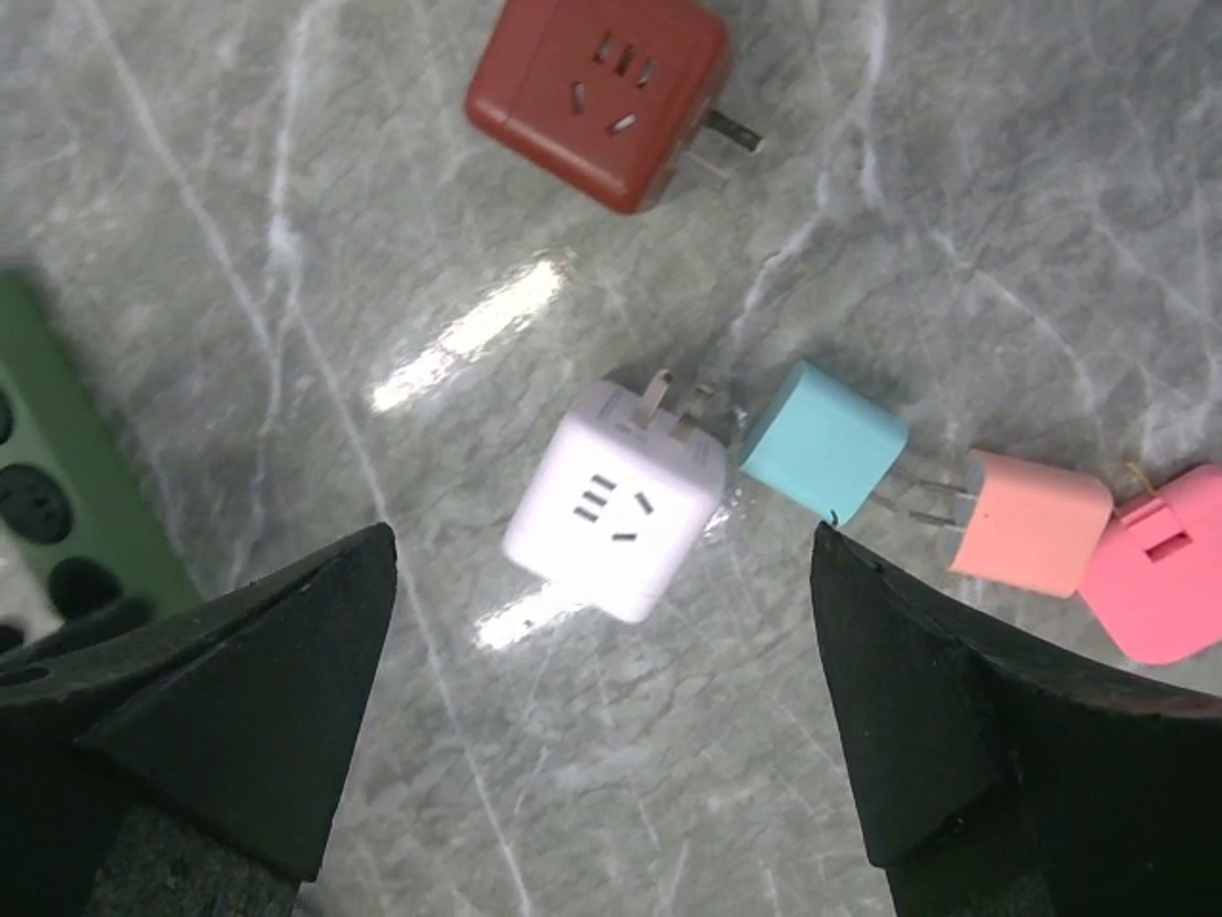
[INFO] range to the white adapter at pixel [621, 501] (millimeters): 238
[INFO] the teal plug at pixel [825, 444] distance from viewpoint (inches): 9.9
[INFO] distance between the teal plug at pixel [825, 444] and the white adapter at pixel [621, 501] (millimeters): 72
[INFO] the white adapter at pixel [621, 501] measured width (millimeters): 55
